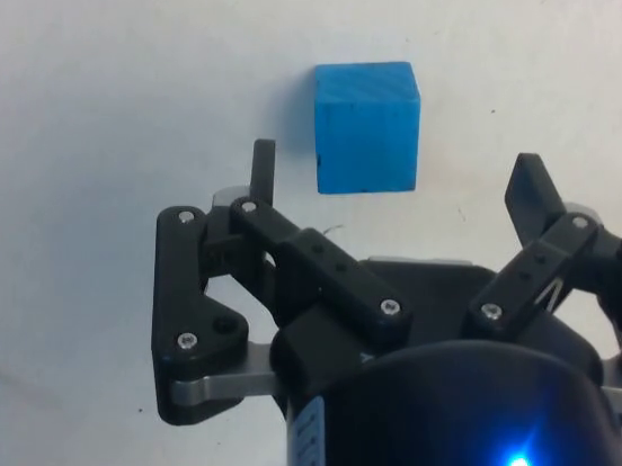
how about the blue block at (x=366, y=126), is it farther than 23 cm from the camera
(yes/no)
yes

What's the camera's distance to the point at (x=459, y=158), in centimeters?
about 38.9 cm

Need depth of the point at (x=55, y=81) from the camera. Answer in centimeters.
about 36.7 cm

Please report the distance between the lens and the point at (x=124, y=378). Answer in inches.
about 19.3 in

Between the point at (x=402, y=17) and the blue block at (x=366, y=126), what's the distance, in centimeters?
about 6.4 cm

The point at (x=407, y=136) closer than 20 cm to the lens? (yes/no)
no

